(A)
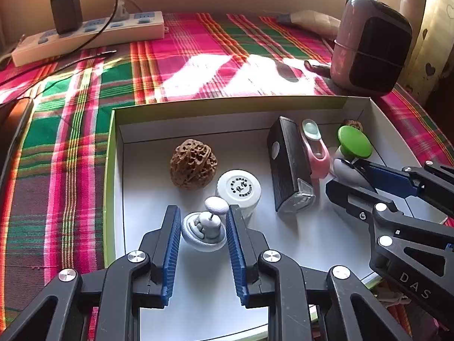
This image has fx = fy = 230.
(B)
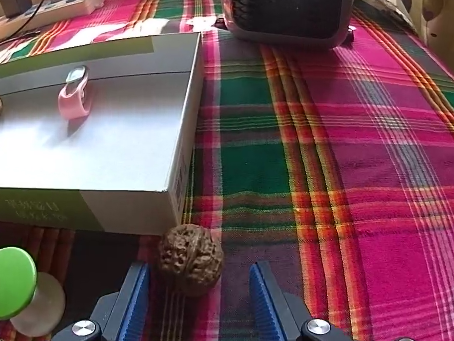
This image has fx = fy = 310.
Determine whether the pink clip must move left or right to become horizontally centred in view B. right
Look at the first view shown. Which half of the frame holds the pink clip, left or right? right
